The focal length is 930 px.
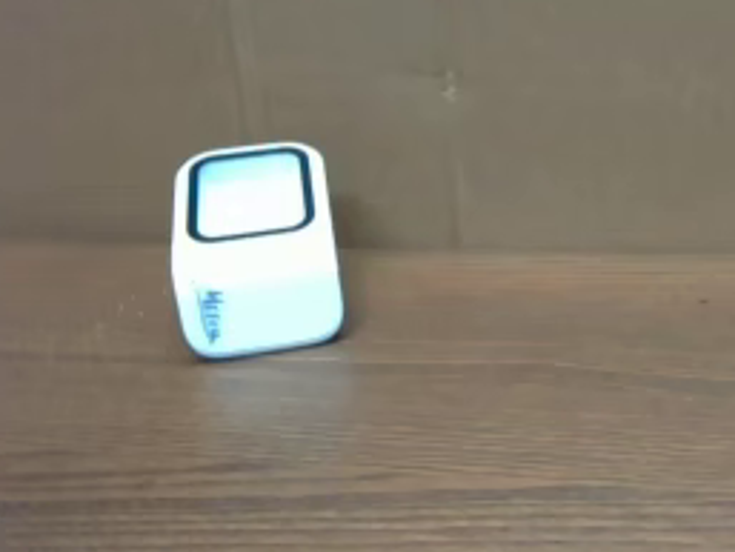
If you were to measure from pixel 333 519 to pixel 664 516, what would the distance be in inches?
5.57

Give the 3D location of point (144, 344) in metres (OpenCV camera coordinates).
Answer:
(-0.128, 0.041, 0.588)

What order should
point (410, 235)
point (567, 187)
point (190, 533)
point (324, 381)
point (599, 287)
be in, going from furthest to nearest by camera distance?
point (410, 235), point (567, 187), point (599, 287), point (324, 381), point (190, 533)

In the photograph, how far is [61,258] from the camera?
2.425 ft

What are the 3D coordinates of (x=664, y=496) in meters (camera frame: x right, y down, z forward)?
(0.128, 0.095, 0.383)

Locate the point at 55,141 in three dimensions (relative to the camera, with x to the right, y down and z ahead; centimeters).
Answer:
(-22.5, -10.0, 74.6)

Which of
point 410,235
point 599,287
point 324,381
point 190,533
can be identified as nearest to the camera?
point 190,533

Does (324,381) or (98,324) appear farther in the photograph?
(98,324)

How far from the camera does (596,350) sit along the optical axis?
0.504 m

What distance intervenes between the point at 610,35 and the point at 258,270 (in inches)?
10.17

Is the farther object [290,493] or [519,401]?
[519,401]

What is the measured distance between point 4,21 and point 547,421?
1.645 feet

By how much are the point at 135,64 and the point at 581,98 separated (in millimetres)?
317

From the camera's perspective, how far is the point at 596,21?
1.857 ft

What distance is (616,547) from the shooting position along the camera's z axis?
14.23 inches

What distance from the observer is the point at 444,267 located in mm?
634

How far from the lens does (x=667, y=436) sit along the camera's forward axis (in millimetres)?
422

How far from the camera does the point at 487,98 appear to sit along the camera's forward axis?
61.1 centimetres

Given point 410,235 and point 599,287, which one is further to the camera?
point 410,235

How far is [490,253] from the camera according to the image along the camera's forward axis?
2.117 feet

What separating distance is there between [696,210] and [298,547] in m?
0.351

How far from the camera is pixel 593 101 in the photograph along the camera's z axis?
23.09 inches

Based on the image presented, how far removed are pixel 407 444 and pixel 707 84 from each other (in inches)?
11.75
